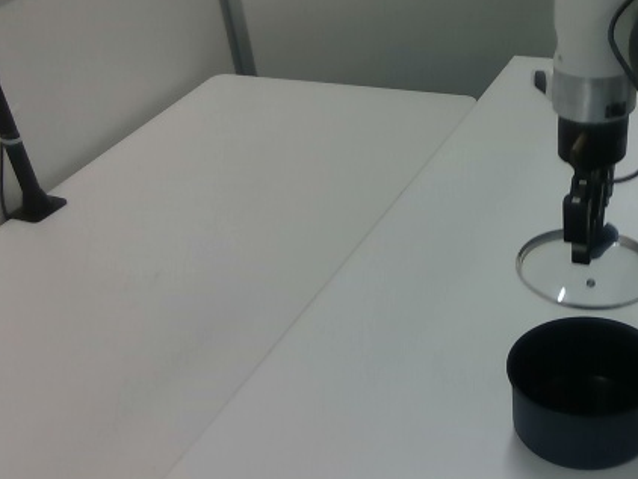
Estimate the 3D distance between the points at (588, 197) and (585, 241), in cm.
4.7
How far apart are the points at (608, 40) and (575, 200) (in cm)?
16.6
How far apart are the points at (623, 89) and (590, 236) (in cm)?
16.8
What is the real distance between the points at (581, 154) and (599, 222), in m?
0.131
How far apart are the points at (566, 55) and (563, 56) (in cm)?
0.5
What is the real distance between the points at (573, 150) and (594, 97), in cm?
6.7
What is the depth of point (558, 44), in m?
0.920
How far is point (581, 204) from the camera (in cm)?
96.2
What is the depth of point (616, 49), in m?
0.894
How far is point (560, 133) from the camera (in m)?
0.974
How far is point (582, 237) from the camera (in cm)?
99.2
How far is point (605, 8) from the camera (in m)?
0.866
